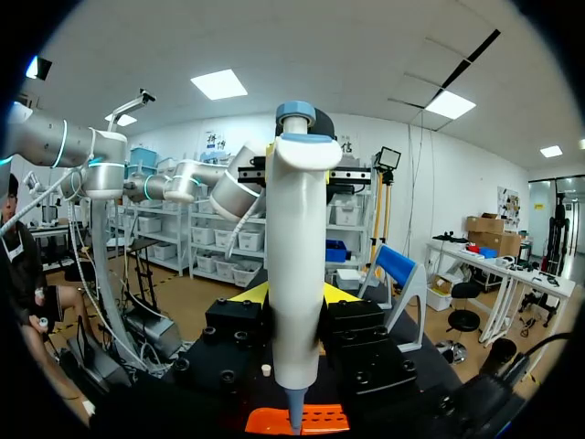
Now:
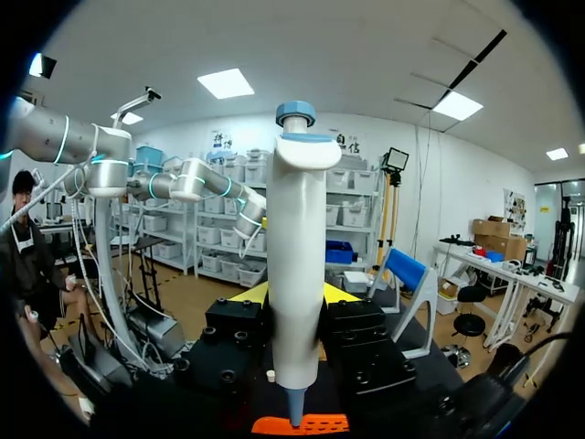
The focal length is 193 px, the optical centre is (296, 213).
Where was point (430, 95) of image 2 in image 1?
[423, 94]
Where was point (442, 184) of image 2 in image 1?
[435, 182]
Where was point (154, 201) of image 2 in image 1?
[148, 203]
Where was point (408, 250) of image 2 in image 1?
[401, 247]
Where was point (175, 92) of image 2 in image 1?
[169, 94]
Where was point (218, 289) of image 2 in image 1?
[213, 289]
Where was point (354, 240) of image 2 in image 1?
[347, 238]
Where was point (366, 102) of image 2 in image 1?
[359, 102]
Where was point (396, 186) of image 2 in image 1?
[388, 184]
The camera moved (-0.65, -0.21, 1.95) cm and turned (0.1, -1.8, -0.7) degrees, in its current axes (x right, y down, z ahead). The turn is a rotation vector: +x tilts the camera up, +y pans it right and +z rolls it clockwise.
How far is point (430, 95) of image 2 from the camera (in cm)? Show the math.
Match in image 1: (423, 94)
Lens distortion: too large to triangulate
Estimated depth ≈ 160.7 cm
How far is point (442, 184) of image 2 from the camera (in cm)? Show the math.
Match in image 1: (435, 182)
Lens distortion: too large to triangulate
Estimated depth ≈ 243.4 cm
